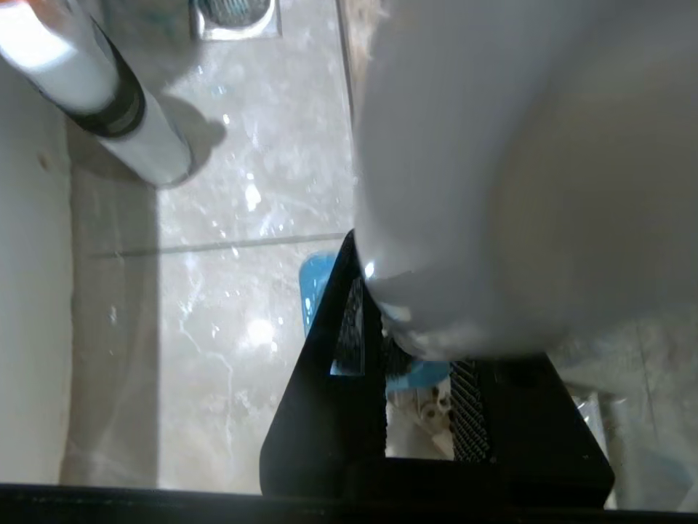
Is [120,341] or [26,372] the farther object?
[120,341]

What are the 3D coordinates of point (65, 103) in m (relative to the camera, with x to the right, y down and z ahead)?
(-0.193, -0.108, 0.324)

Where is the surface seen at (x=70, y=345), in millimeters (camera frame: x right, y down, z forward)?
(-278, 83, 476)

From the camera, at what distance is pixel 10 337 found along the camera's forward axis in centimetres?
39.5

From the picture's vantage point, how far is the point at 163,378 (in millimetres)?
478

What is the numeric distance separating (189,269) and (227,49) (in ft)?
0.839

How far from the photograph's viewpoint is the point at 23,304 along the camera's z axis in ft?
1.353

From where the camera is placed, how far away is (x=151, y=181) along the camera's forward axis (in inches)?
19.44

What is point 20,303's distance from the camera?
1.340ft

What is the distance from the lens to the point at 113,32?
0.529 meters

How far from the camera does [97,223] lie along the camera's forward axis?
49.7 cm

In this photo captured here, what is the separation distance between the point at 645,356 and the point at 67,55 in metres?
0.579

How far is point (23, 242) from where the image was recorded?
41.8 cm

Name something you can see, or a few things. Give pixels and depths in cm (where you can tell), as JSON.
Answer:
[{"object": "white black-banded tube", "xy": [96, 94], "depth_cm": 32.5}, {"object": "white handle", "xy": [518, 182]}, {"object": "holder", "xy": [315, 290]}]

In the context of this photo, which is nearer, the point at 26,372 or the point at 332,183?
the point at 26,372

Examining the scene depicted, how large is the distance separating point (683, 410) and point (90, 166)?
68.7 centimetres
